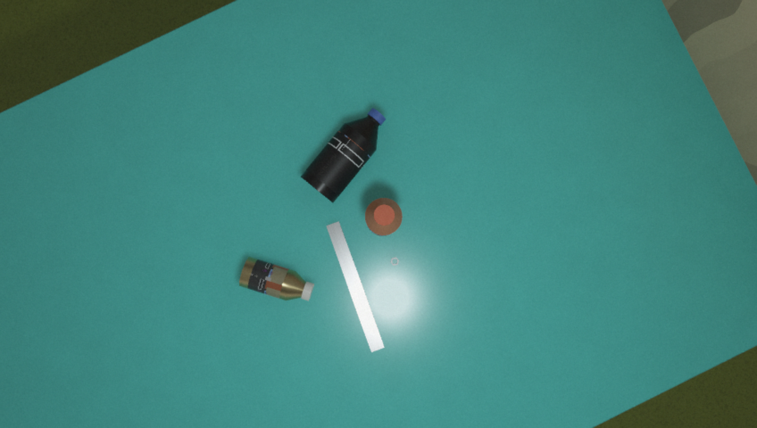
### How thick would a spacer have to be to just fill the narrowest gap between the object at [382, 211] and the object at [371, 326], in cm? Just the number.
4.2

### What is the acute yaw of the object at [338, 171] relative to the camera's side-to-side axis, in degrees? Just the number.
51

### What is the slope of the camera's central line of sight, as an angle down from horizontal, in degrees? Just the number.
88

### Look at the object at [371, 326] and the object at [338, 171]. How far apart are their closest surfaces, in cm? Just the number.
3.5

